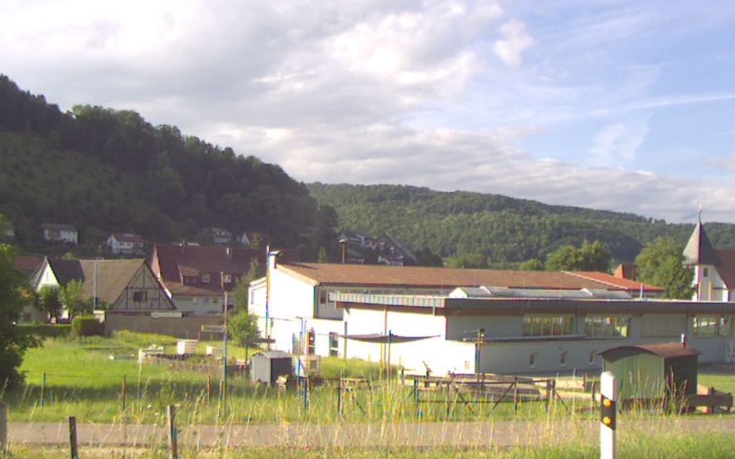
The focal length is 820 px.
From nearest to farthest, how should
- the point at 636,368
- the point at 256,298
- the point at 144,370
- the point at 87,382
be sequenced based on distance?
the point at 636,368
the point at 87,382
the point at 144,370
the point at 256,298

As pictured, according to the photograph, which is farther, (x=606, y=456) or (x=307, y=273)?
(x=307, y=273)

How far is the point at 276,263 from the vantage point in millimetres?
75835

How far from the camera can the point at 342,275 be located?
71.6 metres

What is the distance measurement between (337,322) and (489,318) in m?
13.5

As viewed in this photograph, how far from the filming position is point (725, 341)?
7058 centimetres

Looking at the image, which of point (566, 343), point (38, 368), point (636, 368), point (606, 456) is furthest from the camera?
point (566, 343)

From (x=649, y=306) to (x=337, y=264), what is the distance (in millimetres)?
26688

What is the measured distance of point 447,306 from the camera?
55482mm

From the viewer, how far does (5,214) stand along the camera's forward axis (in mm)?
34687

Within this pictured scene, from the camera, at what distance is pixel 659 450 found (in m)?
8.29

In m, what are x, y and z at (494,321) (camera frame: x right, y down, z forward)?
(8.57, 6.24, 58.25)

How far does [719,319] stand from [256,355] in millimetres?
46443

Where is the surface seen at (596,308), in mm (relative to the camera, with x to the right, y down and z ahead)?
(16789, 5823, 63730)

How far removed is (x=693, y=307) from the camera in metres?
69.8

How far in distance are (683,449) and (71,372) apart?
35750 millimetres

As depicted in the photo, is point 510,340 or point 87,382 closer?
point 87,382

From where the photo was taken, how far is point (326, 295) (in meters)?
71.4

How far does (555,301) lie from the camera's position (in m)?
61.6

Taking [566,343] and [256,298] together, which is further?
[256,298]

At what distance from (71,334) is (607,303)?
148ft

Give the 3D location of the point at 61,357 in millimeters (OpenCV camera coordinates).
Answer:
(-18410, 7257, 46863)

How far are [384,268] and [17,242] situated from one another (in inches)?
1890
